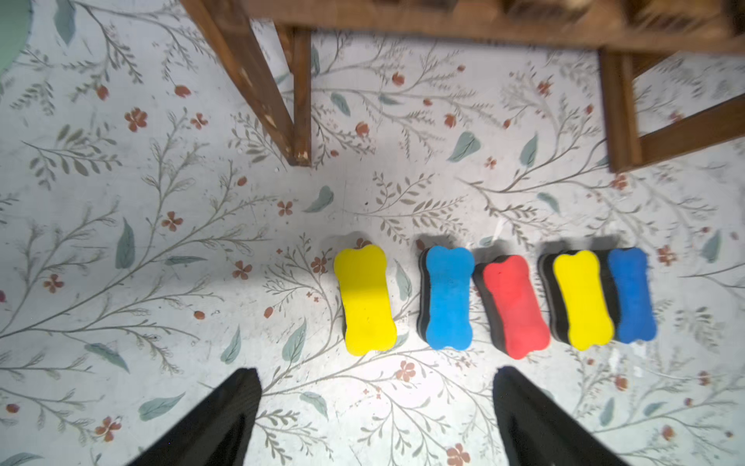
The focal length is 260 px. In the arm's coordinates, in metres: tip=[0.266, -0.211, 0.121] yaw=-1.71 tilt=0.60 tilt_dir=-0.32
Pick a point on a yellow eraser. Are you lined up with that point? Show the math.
Yellow eraser: pixel (358, 264)
Spot straight below the gripper: (357, 325)
Gap right in the picture ~ 0.002 m
Gap up in the picture ~ 0.040 m
Picture right, in the arm's axes = (cos(yaw), sin(yaw)) = (cos(-1.71), sin(-1.71)) = (-0.139, -0.990)
Picture up, in the arm's axes = (-sin(yaw), cos(yaw)) = (0.990, -0.139)
Move = gap right * picture right + gap up * picture up = 0.002 * (-0.139, -0.990) + 0.040 * (0.990, -0.139) = (0.039, -0.008) m
New position = tip + move = (0.266, -0.211) + (0.039, -0.008) = (0.305, -0.219) m
Length of the move = sqrt(0.039**2 + (-0.008)**2) = 0.040 m
Lined up (within 0.02 m)? 0.040 >= 0.02, so no
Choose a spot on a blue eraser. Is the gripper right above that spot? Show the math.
Blue eraser: pixel (627, 261)
Spot straight below the gripper: (357, 325)
Gap right in the picture ~ 0.215 m
Gap up in the picture ~ 0.041 m
Picture right, in the arm's axes = (cos(yaw), sin(yaw)) = (cos(-1.71), sin(-1.71)) = (-0.139, -0.990)
Picture up, in the arm's axes = (-sin(yaw), cos(yaw)) = (0.990, -0.139)
Move = gap right * picture right + gap up * picture up = 0.215 * (-0.139, -0.990) + 0.041 * (0.990, -0.139) = (0.011, -0.219) m
New position = tip + move = (0.266, -0.211) + (0.011, -0.219) = (0.277, -0.430) m
Length of the move = sqrt(0.011**2 + (-0.219)**2) = 0.219 m
Lined up (within 0.02 m)? 0.219 >= 0.02, so no
